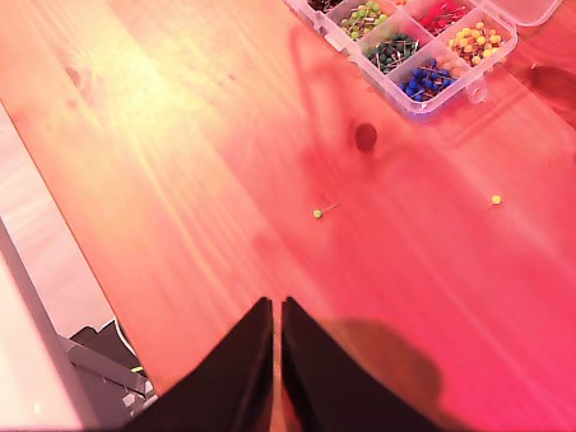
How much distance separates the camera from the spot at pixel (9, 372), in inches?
10.3in
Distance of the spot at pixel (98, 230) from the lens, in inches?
11.6in
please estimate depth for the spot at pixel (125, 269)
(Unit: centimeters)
28.5cm
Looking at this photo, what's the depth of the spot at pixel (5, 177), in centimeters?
32.5cm
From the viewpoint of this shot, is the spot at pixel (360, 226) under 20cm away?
No
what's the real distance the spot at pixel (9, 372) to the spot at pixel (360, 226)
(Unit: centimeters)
17.3cm
